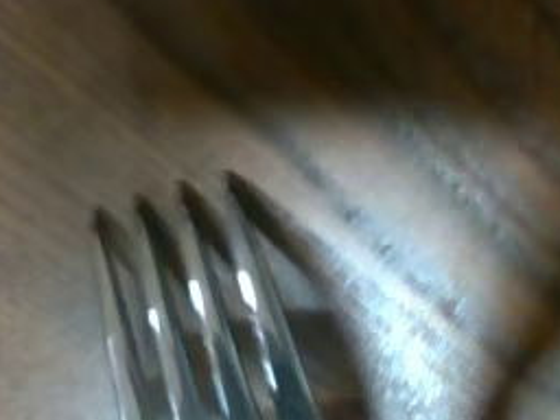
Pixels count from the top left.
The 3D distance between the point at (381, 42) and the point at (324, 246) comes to 2.5 cm.
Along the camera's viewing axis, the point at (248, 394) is 8.8 cm out.
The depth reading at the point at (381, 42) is 7.1 cm.
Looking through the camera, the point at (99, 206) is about 8.4 cm away.
